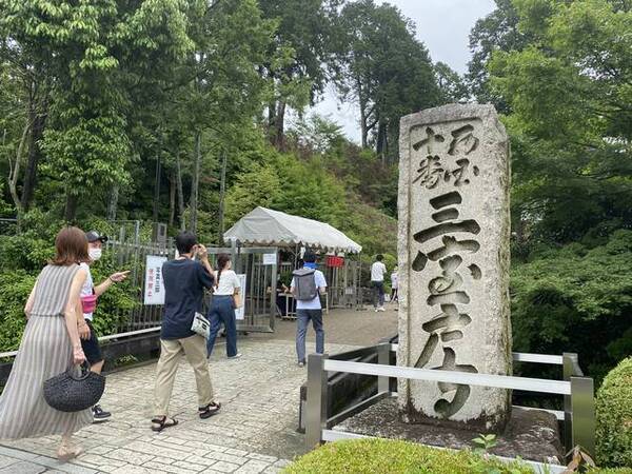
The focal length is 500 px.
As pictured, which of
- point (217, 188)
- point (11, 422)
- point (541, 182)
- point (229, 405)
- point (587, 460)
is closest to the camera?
point (587, 460)

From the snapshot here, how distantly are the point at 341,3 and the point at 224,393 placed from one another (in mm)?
32070

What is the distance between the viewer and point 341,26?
31.5m

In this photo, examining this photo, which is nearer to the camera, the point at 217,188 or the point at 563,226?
the point at 563,226

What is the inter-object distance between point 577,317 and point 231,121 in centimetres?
902

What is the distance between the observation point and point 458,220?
414cm

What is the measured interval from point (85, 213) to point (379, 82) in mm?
29448

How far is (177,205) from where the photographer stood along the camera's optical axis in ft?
70.5

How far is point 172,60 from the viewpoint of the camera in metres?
9.77

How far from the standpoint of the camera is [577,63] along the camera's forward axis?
7.19m

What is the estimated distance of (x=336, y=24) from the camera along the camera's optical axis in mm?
31094

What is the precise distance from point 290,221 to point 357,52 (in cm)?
2497

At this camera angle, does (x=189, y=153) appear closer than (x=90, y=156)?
No

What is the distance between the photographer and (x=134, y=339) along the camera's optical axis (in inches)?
289

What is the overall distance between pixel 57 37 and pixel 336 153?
25484 mm

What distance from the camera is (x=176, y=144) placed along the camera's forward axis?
14.1 meters

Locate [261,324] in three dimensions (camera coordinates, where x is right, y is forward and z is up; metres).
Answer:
(-1.20, 11.15, -1.94)

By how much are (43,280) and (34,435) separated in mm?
1100

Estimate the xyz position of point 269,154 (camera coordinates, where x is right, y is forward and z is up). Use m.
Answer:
(-2.25, 24.17, 3.96)

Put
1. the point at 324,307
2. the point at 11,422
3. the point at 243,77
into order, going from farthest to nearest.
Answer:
the point at 324,307 → the point at 243,77 → the point at 11,422

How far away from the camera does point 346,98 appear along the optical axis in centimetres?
3762

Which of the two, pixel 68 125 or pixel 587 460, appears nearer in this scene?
pixel 587 460

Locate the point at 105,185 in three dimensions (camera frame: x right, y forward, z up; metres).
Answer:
(-3.97, 9.52, 0.96)
